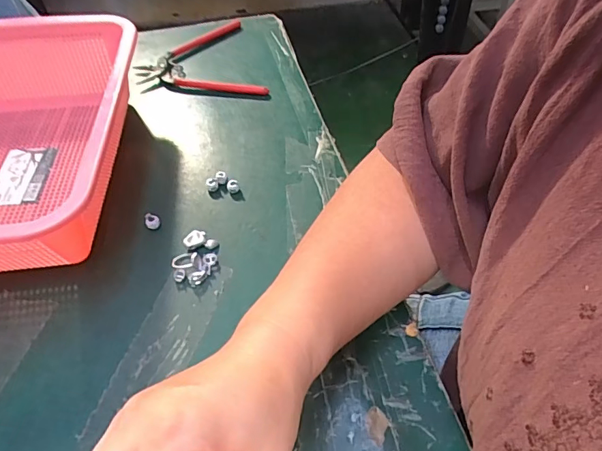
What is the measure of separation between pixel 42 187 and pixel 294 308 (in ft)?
0.925

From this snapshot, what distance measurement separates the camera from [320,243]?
0.912ft

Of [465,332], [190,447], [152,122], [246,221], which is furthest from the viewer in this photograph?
[152,122]

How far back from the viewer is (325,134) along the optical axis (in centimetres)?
44.1

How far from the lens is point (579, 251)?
0.591ft

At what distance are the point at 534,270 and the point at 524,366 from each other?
0.043 meters

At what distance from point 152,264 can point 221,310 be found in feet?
0.229

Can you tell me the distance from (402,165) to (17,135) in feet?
1.226

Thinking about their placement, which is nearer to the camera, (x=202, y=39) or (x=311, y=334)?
(x=311, y=334)

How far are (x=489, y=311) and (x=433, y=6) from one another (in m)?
0.690

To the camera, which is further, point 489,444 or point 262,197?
point 262,197

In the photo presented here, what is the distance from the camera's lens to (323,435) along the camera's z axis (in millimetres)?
269

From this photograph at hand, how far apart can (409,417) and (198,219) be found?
219mm

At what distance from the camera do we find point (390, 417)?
0.892 feet

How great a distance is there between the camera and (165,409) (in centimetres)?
17.6

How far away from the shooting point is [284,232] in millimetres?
368

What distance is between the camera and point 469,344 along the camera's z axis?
0.812 feet

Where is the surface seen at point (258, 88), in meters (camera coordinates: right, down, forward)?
(-0.043, -0.143, 0.482)

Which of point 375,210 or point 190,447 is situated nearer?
point 190,447

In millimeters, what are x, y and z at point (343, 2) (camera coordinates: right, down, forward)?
(201, -1050, 2147)

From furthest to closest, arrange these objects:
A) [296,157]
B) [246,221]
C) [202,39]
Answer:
[202,39] → [296,157] → [246,221]

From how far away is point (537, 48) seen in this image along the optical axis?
0.209m

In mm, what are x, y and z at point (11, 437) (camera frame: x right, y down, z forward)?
(-167, 124, 283)
